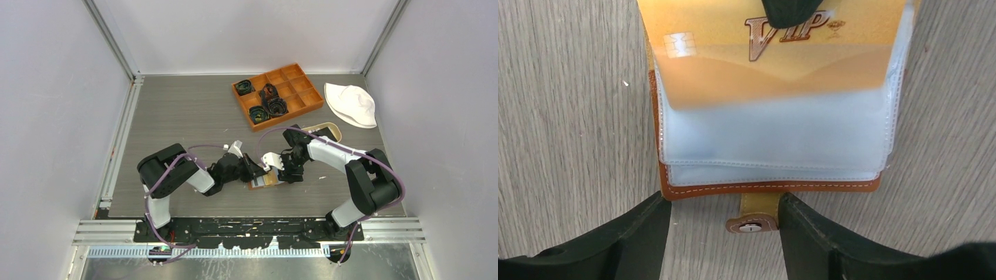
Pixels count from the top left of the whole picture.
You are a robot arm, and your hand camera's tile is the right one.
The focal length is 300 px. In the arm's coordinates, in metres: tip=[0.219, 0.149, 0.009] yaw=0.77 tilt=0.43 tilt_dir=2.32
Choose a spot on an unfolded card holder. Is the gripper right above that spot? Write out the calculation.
Unfolded card holder: pixel (770, 188)
Where the gripper would land: (722, 195)
Error right in the image ≈ 0.022 m
Error up in the image ≈ 0.012 m
Image right, in the arm's axes = (cos(yaw), sin(yaw)) = (cos(0.77), sin(0.77)) = (0.718, 0.696)
Image up, in the arm's axes = (-sin(yaw), cos(yaw)) = (-0.696, 0.718)
Move = error right × image right + error up × image up = 0.022 × (0.718, 0.696) + 0.012 × (-0.696, 0.718) = (0.007, 0.024) m
Target = tip + move = (0.219, 0.149) + (0.007, 0.024) = (0.226, 0.173) m
Distance to move = √(0.007² + 0.024²) = 0.025 m
Lined up (within 0.02 m)? 0.025 ≥ 0.02, so no
